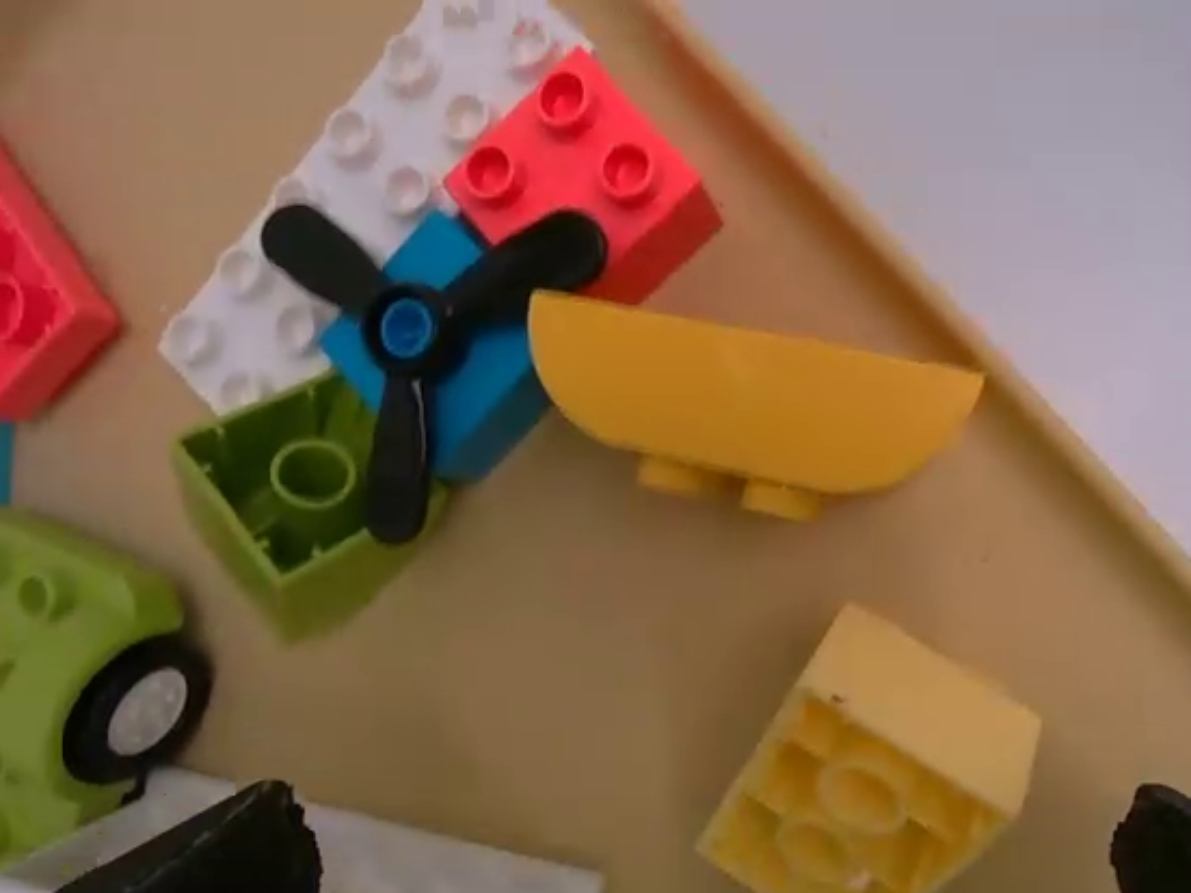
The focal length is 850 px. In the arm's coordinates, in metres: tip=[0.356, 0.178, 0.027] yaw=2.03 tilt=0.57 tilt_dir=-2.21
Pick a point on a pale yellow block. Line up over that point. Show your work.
Pale yellow block: pixel (889, 768)
Going straight down, the gripper lands at: (764, 770)
Offset right in the image ≈ 0.018 m
Offset up in the image ≈ 0.002 m
Image right, in the arm's axes = (cos(yaw), sin(yaw)) = (cos(2.03), sin(2.03)) = (-0.443, 0.896)
Image up, in the arm's axes = (-sin(yaw), cos(yaw)) = (-0.896, -0.443)
Move = offset right × image right + offset up × image up = 0.018 × (-0.443, 0.896) + 0.002 × (-0.896, -0.443) = (-0.010, 0.015) m
Target = tip + move = (0.356, 0.178) + (-0.010, 0.015) = (0.346, 0.193) m
Distance to move = √((-0.010)² + 0.015²) = 0.018 m
Already lined up (within 0.02 m)? 0.018 < 0.02, so yes
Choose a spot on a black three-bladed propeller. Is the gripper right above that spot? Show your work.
Black three-bladed propeller: pixel (418, 329)
Going straight down, the gripper lands at: (764, 770)
Offset right in the image ≈ -0.054 m
Offset up in the image ≈ 0.068 m
Image right, in the arm's axes = (cos(yaw), sin(yaw)) = (cos(2.03), sin(2.03)) = (-0.443, 0.896)
Image up, in the arm's axes = (-sin(yaw), cos(yaw)) = (-0.896, -0.443)
Move = offset right × image right + offset up × image up = -0.054 × (-0.443, 0.896) + 0.068 × (-0.896, -0.443) = (-0.037, -0.079) m
Target = tip + move = (0.356, 0.178) + (-0.037, -0.079) = (0.319, 0.099) m
Distance to move = √((-0.037)² + (-0.079)²) = 0.087 m
Lined up (within 0.02 m)? 0.087 ≥ 0.02, so no
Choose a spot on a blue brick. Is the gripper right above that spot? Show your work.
Blue brick: pixel (491, 405)
Going straight down, the gripper lands at: (764, 770)
Offset right in the image ≈ -0.045 m
Offset up in the image ≈ 0.057 m
Image right, in the arm's axes = (cos(yaw), sin(yaw)) = (cos(2.03), sin(2.03)) = (-0.443, 0.896)
Image up, in the arm's axes = (-sin(yaw), cos(yaw)) = (-0.896, -0.443)
Move = offset right × image right + offset up × image up = -0.045 × (-0.443, 0.896) + 0.057 × (-0.896, -0.443) = (-0.031, -0.066) m
Target = tip + move = (0.356, 0.178) + (-0.031, -0.066) = (0.325, 0.112) m
Distance to move = √((-0.031)² + (-0.066)²) = 0.073 m
Lined up (within 0.02 m)? 0.073 ≥ 0.02, so no
